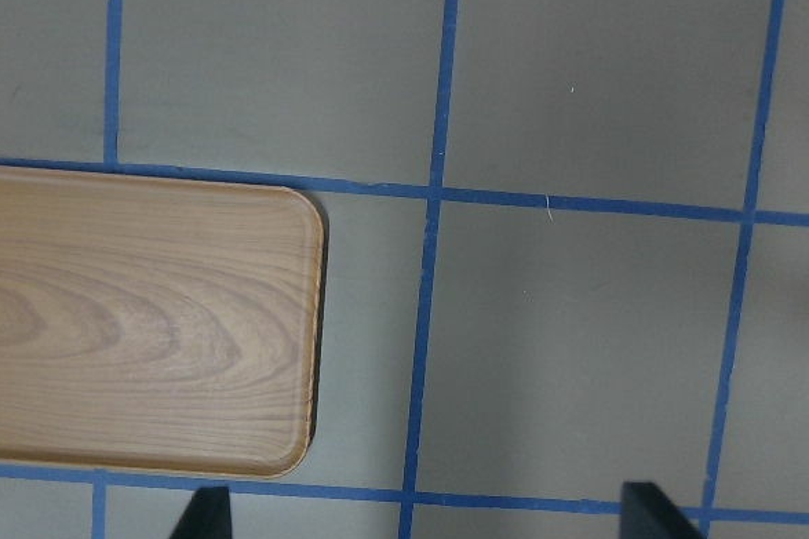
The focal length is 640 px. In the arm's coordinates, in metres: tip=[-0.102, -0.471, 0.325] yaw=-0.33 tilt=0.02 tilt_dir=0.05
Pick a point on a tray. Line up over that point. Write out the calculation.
Tray: pixel (121, 326)
Going straight down, the gripper lands at: (380, 303)
Gap right in the picture: about -0.198 m
Gap up in the picture: about -0.016 m
Picture right, in the arm's axes = (cos(yaw), sin(yaw)) = (cos(-0.33), sin(-0.33)) = (0.946, -0.324)
Picture up, in the arm's axes = (-sin(yaw), cos(yaw)) = (0.324, 0.946)
Move = gap right * picture right + gap up * picture up = -0.198 * (0.946, -0.324) + (-0.016) * (0.324, 0.946) = (-0.192, 0.049) m
Target = tip + move = (-0.102, -0.471) + (-0.192, 0.049) = (-0.294, -0.422) m
Length of the move = sqrt((-0.192)^2 + 0.049^2) = 0.198 m
Lined up already (within 0.02 m)? 0.198 >= 0.02, so no
